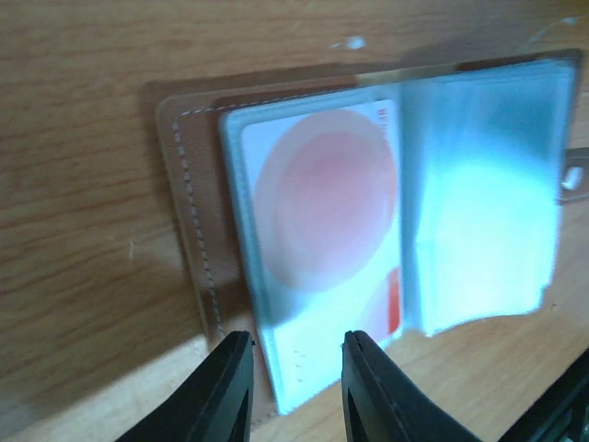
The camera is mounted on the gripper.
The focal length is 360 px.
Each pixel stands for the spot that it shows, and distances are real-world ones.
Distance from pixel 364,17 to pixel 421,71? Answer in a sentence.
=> The distance separating pixel 421,71 and pixel 364,17 is roughly 3.1 cm.
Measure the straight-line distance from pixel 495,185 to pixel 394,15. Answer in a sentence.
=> Pixel 495,185 and pixel 394,15 are 6.8 cm apart.
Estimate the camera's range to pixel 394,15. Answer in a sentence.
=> Pixel 394,15 lies at roughly 11.3 cm from the camera.
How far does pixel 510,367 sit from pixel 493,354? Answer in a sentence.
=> Measured point to point, pixel 493,354 and pixel 510,367 are 3.2 cm apart.
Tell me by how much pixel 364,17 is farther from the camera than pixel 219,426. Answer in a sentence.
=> The extra depth of pixel 364,17 over pixel 219,426 is 3.9 cm.
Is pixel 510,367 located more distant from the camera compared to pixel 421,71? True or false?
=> true
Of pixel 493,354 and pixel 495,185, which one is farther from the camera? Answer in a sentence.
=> In this photo, of pixel 495,185 and pixel 493,354, the more distant one is pixel 493,354.
